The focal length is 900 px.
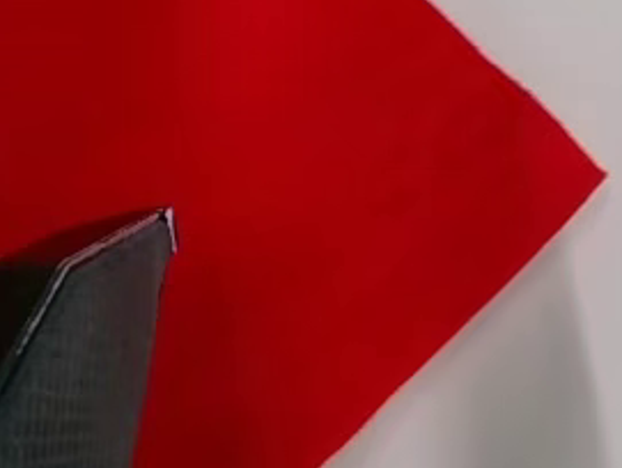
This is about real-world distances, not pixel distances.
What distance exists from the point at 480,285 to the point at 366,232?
1.8cm

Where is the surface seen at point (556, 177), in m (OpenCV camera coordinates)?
(0.038, -0.009, 0.137)

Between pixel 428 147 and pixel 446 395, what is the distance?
3.7 centimetres

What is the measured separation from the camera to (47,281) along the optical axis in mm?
71

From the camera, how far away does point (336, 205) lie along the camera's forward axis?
0.408ft

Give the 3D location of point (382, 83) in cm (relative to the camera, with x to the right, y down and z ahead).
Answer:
(1.1, -2.3, 13.5)

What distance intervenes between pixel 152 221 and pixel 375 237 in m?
0.038

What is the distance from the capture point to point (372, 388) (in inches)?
4.55

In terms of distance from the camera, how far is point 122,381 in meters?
0.086

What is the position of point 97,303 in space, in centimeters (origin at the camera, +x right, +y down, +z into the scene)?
(-1.8, 0.6, 7.8)

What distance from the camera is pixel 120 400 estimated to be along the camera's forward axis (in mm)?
87

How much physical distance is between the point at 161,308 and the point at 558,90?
3.00 inches

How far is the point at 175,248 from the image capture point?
10.8 cm

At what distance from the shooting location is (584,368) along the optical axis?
124 mm

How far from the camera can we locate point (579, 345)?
126 mm

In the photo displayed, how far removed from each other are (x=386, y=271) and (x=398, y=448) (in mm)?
24

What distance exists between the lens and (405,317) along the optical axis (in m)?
0.121
